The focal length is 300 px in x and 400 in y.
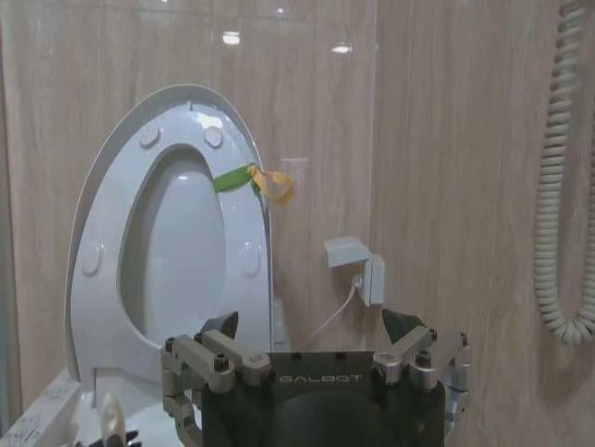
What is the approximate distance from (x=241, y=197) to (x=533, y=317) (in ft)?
1.612

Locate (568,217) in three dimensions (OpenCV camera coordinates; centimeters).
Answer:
(26.6, -0.7, 29.7)

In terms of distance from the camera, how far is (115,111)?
0.905 meters

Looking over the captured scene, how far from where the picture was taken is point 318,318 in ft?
3.297

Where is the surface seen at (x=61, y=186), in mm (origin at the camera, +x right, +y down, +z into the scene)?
(-729, -93, 913)

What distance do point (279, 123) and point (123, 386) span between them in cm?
66.9

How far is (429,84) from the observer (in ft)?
2.004

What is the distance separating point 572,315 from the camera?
29.0cm

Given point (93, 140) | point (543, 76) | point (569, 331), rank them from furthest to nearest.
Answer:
point (93, 140) → point (543, 76) → point (569, 331)

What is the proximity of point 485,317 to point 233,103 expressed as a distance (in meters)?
0.783

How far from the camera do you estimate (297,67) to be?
94.0cm

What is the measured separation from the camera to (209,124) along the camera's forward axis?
64.9 centimetres

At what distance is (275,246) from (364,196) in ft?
1.045

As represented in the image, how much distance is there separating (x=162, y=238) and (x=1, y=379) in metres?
0.752

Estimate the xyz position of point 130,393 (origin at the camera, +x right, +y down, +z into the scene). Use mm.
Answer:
(-356, 261, 627)

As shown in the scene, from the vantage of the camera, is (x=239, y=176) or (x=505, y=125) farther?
(x=239, y=176)

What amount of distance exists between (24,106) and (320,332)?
1.037 m

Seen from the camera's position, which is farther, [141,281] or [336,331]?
[336,331]

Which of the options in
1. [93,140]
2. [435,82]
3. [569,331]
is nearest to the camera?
[569,331]

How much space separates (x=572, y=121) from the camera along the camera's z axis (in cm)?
29.2

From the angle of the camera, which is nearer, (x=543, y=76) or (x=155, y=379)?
(x=543, y=76)

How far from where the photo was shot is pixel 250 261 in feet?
1.935

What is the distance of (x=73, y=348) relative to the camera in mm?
589
